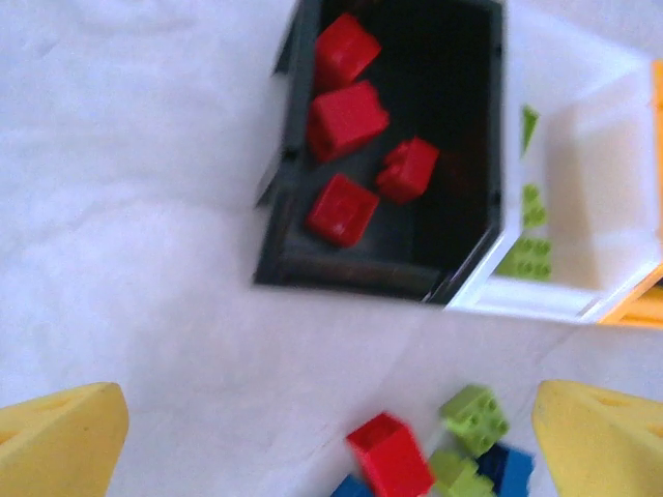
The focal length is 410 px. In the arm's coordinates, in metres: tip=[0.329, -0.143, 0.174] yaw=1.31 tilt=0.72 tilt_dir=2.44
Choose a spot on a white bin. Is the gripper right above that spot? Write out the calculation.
White bin: at (591, 155)
Spot straight below the gripper: (234, 356)
Offset right in the picture ≈ 0.247 m
Offset up in the picture ≈ 0.138 m
Picture right, in the arm's axes = (cos(yaw), sin(yaw)) = (cos(1.31), sin(1.31)) = (0.258, 0.966)
Picture up, in the arm's axes = (-sin(yaw), cos(yaw)) = (-0.966, 0.258)
Move = offset right × picture right + offset up × picture up = 0.247 × (0.258, 0.966) + 0.138 × (-0.966, 0.258) = (-0.070, 0.274) m
Target = tip + move = (0.329, -0.143) + (-0.070, 0.274) = (0.259, 0.131) m
Distance to move = √((-0.070)² + 0.274²) = 0.283 m
Lined up (within 0.02 m)? 0.283 ≥ 0.02, so no
